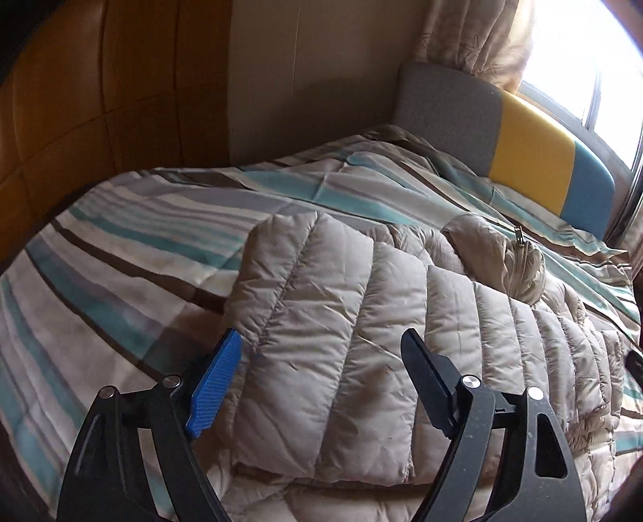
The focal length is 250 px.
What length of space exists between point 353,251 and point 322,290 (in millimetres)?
40

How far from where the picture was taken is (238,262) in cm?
24.7

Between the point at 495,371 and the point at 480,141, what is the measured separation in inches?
31.98

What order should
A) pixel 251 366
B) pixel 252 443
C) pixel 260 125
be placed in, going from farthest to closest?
pixel 260 125 > pixel 251 366 > pixel 252 443

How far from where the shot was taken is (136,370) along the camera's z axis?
152 mm

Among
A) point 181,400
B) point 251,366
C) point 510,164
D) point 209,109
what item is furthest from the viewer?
point 209,109

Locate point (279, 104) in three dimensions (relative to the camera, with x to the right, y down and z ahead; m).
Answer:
(-0.219, -0.854, 1.073)

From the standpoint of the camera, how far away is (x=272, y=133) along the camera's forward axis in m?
1.200

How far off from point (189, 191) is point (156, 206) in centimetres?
5.9

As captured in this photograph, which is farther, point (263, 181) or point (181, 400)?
point (263, 181)

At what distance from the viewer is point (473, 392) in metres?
0.062

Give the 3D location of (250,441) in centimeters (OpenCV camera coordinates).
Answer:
(-3.4, 8.3, 9.5)

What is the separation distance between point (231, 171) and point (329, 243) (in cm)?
36.8

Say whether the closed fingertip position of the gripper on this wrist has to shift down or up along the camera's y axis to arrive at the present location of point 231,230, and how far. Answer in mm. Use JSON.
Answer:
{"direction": "up", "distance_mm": 81}

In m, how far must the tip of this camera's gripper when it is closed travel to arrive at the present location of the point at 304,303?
0.020

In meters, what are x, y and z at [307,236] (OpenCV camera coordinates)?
(-0.010, -0.022, 0.168)

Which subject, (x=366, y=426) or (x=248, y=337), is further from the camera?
(x=248, y=337)

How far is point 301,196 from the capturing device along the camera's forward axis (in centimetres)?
40.2

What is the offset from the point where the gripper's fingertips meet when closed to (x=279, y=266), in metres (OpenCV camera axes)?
(-0.026, -0.036, 0.021)

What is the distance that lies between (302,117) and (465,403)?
131.9 centimetres

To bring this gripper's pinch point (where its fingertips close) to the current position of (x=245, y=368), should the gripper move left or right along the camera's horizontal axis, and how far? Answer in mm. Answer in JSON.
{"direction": "left", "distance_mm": 39}

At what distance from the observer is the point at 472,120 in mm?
604

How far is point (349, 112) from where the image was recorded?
1.001 metres

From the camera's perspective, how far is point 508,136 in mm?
574

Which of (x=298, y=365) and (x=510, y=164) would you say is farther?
(x=510, y=164)

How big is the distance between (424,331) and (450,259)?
0.423 ft

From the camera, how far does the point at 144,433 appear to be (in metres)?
0.117
